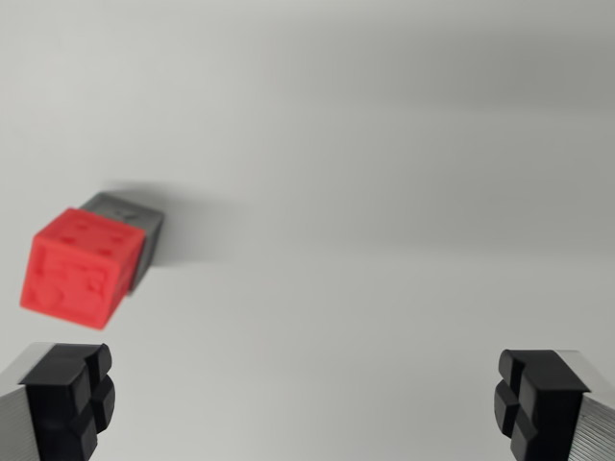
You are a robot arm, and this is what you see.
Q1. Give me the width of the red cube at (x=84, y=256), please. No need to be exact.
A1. I'd say 7 centimeters.

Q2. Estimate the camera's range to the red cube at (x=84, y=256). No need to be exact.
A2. Roughly 31 centimeters from the viewpoint.

